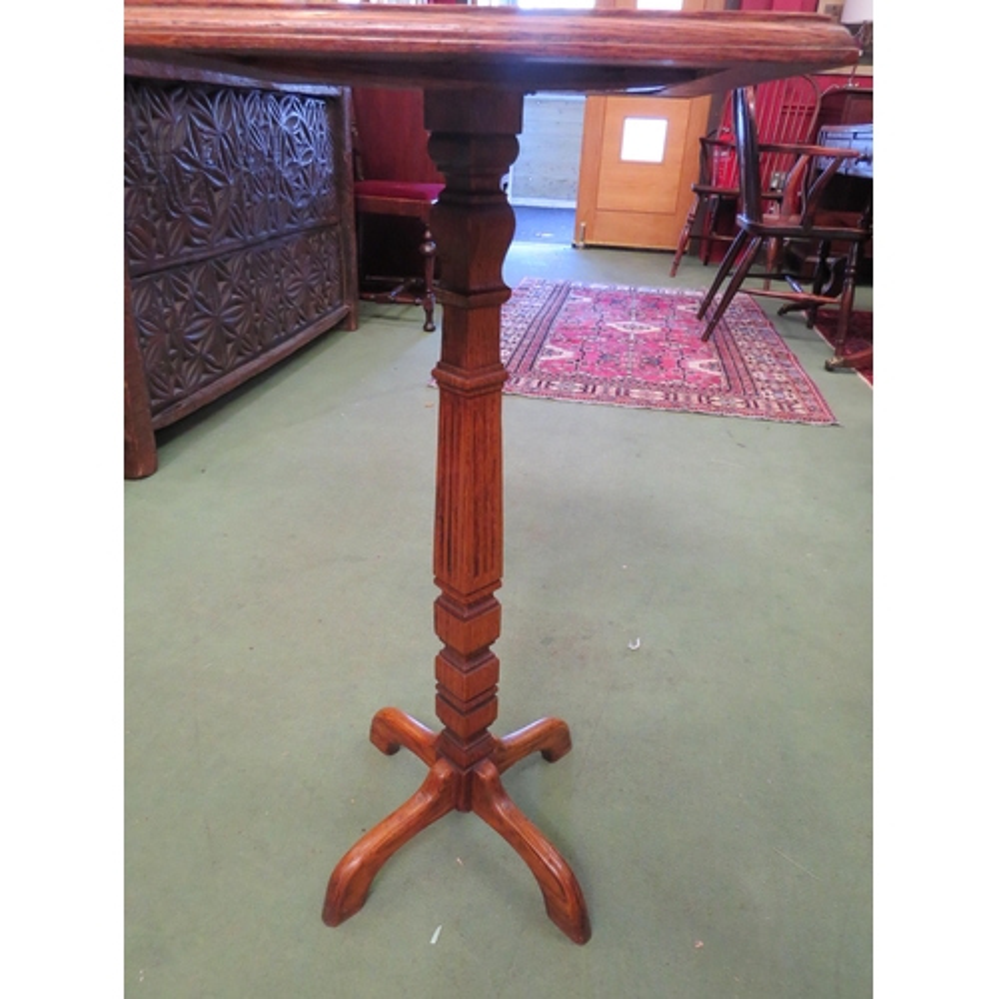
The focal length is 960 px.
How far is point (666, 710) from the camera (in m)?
1.094
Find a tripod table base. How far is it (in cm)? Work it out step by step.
Pixel: (462, 798)
Edge pixels: (358, 840), (542, 834)
Size in the image = sqrt((542 - 358)^2 + (840 - 834)^2) = 184 px
Actual size ≈ 17.4 cm
Depth = focal length * actual size / size in the image = 960 * 17.4 / 184 = 90.8 cm
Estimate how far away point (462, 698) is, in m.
0.896
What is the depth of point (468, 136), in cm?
74.8
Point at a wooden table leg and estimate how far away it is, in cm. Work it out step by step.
Pixel: (468, 528)
Edge pixels: (474, 90), (552, 918)
Size in the image = sqrt((552 - 474)^2 + (918 - 90)^2) = 832 px
Actual size ≈ 73.3 cm
Depth = focal length * actual size / size in the image = 960 * 73.3 / 832 = 84.6 cm
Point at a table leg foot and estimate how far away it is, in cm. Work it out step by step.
Pixel: (532, 852)
Edge pixels: (474, 768), (588, 938)
Size in the image = sqrt((588 - 474)^2 + (938 - 768)^2) = 205 px
Actual size ≈ 18.8 cm
Depth = focal length * actual size / size in the image = 960 * 18.8 / 205 = 88.0 cm
